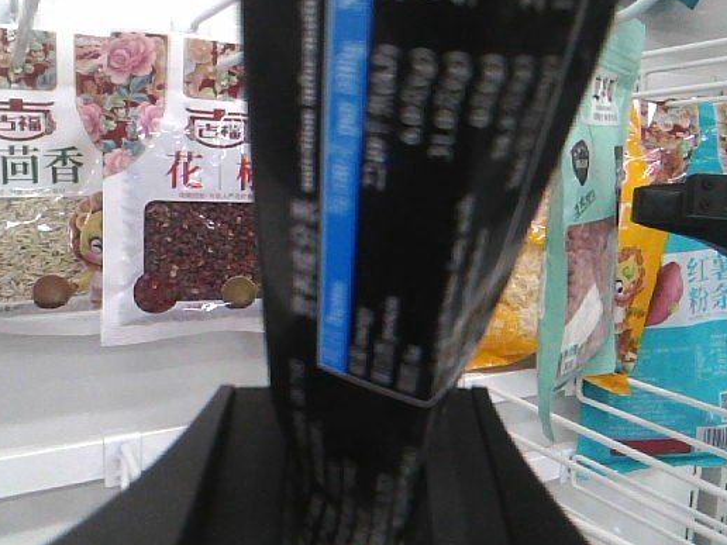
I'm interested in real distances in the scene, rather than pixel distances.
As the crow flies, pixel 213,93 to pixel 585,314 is 26.0 cm.
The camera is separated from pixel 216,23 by 50.4 cm.
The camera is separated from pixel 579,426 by 75.3 cm.
